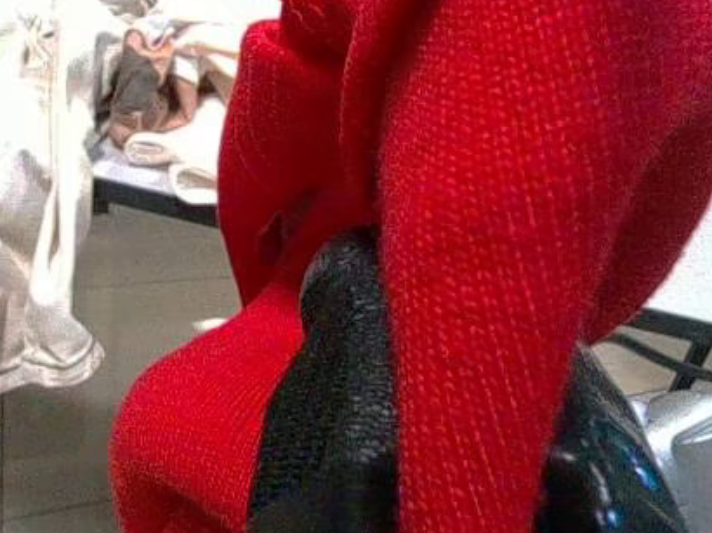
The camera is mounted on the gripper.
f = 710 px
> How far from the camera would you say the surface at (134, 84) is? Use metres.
0.47 m
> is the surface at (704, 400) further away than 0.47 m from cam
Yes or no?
No
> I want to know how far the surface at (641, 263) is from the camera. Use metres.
0.07 m
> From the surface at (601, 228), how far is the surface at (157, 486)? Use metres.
0.08 m
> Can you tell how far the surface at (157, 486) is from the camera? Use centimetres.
11 cm
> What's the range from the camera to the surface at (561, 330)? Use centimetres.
6 cm
